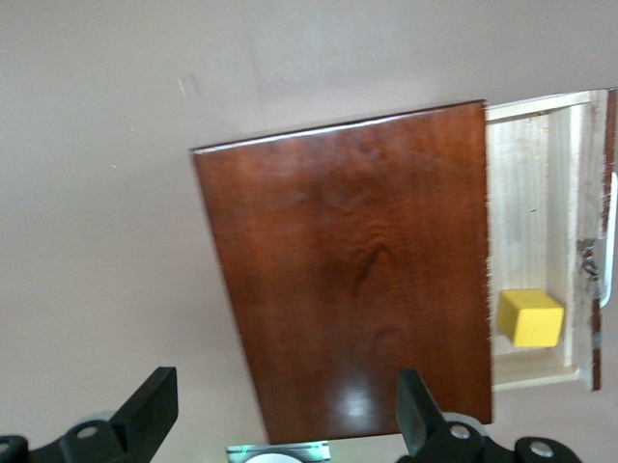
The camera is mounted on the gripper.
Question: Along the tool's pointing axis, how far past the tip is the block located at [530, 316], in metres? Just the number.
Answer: 0.278

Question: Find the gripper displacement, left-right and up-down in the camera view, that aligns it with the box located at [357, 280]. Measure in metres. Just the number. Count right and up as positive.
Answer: (+0.054, +0.003)

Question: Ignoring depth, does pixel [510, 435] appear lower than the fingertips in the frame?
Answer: yes

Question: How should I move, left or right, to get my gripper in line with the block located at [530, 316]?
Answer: right

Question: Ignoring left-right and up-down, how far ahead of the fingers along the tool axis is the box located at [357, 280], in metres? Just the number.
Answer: 0.195

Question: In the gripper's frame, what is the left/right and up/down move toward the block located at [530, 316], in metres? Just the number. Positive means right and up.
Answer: (+0.272, -0.060)

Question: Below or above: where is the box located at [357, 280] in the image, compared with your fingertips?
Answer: above

